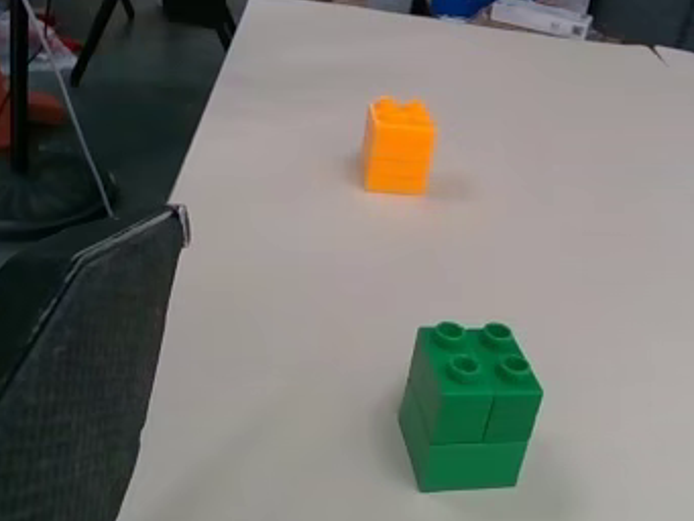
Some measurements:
pixel column 216, row 438 camera distance = 24.5 centimetres.
pixel column 477, row 414 camera distance = 22.5 centimetres.
pixel column 351, row 222 camera distance = 36.9 centimetres.
pixel column 188, row 198 camera distance = 36.5 centimetres.
pixel column 237, row 432 camera distance = 24.9 centimetres.
